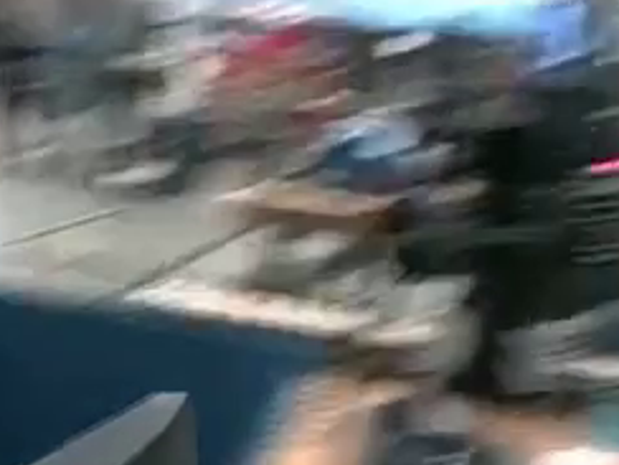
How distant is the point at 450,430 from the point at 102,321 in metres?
0.293

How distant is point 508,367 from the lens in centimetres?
71.6

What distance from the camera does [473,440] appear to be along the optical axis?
2.031ft

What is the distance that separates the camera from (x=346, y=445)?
0.594 metres

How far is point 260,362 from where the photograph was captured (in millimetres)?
467

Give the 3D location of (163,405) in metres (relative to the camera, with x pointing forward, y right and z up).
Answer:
(0.102, -0.018, -0.022)

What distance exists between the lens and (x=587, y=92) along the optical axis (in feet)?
1.946

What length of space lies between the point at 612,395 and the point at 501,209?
0.860 feet

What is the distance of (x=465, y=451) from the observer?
0.603 m

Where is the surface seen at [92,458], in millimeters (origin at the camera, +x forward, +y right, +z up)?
(85, -23, -24)

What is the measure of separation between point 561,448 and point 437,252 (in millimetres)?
183

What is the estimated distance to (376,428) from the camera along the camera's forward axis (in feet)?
2.057

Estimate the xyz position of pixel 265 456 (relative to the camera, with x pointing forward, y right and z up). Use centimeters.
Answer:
(31.8, -1.7, -8.8)

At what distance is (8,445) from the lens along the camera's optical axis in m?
0.509

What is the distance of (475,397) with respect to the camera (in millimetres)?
707
